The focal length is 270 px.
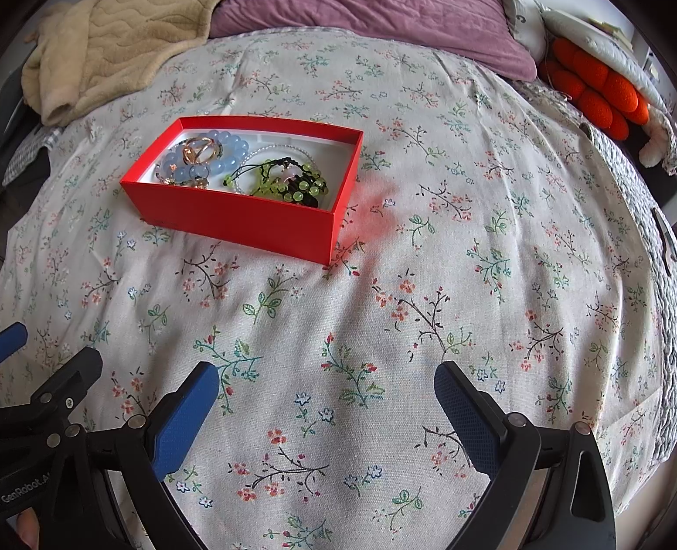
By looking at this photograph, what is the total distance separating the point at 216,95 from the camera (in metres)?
0.30

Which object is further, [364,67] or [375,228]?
[364,67]

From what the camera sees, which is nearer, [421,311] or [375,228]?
[421,311]

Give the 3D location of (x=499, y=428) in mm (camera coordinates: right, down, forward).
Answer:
(49, 45, 60)

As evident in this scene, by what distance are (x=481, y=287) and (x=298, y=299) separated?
5.48 inches

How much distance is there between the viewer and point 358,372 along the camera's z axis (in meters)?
0.16

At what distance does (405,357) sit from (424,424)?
0.05 metres

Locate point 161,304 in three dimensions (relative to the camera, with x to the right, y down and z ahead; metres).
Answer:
(-0.134, 0.021, 0.171)

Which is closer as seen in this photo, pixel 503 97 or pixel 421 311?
pixel 421 311

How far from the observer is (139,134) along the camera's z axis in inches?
10.13

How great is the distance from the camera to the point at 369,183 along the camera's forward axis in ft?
0.76

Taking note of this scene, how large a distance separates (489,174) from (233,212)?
10.21 inches

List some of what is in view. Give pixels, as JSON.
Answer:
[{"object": "orange plush toy", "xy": [598, 98]}, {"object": "purple pillow", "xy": [379, 25]}, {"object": "thin silvery chain", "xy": [270, 149]}, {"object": "beige blanket", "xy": [109, 46]}]

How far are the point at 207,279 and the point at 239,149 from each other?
0.11 m

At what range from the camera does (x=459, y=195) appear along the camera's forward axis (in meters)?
0.23

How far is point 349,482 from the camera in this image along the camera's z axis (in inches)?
4.90

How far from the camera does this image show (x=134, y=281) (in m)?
0.18

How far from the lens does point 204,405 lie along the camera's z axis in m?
0.08
